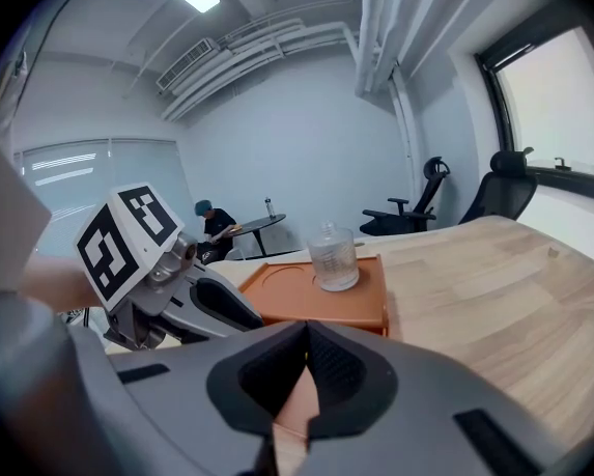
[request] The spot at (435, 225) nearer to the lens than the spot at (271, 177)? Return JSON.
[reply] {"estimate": true}
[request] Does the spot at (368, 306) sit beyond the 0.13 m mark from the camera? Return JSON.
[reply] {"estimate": true}
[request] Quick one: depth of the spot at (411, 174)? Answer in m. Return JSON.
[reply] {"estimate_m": 1.31}
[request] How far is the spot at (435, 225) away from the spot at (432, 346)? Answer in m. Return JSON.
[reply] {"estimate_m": 1.72}
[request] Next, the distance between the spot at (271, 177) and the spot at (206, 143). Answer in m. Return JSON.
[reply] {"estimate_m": 1.25}
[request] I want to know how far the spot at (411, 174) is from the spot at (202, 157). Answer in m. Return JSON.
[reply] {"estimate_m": 2.86}
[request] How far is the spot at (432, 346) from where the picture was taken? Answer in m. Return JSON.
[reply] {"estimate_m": 0.14}
